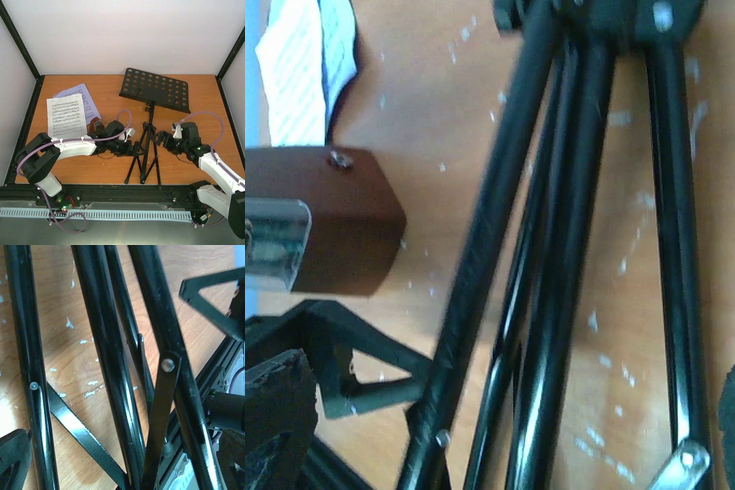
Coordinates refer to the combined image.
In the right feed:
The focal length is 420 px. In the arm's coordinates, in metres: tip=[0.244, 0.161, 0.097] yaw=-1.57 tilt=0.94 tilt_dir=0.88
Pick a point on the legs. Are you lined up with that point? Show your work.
Legs: at (579, 242)
Where the gripper would land if lowered vertically: (672, 331)
Gap right in the image ≈ -0.026 m
Gap up in the image ≈ 0.031 m
Image right, in the arm's axes = (cos(yaw), sin(yaw)) = (cos(-1.57), sin(-1.57)) = (0.001, -1.000)
Image up, in the arm's axes = (-sin(yaw), cos(yaw)) = (1.000, 0.001)
Move = gap right * image right + gap up * image up = -0.026 * (0.001, -1.000) + 0.031 * (1.000, 0.001) = (0.031, 0.026) m
Target = tip + move = (0.244, 0.161) + (0.031, 0.026) = (0.275, 0.187) m
Distance to move = sqrt(0.031^2 + 0.026^2) = 0.040 m
Lined up (within 0.02 m)? 0.040 >= 0.02, so no
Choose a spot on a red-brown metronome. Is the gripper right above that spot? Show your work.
Red-brown metronome: at (331, 226)
Where the gripper would land if lowered vertically: (672, 331)
Gap right in the image ≈ -0.222 m
Gap up in the image ≈ 0.047 m
Image right, in the arm's axes = (cos(yaw), sin(yaw)) = (cos(-1.57), sin(-1.57)) = (0.001, -1.000)
Image up, in the arm's axes = (-sin(yaw), cos(yaw)) = (1.000, 0.001)
Move = gap right * image right + gap up * image up = -0.222 * (0.001, -1.000) + 0.047 * (1.000, 0.001) = (0.047, 0.222) m
Target = tip + move = (0.244, 0.161) + (0.047, 0.222) = (0.291, 0.383) m
Distance to move = sqrt(0.047^2 + 0.222^2) = 0.227 m
Lined up (within 0.02 m)? 0.227 >= 0.02, so no
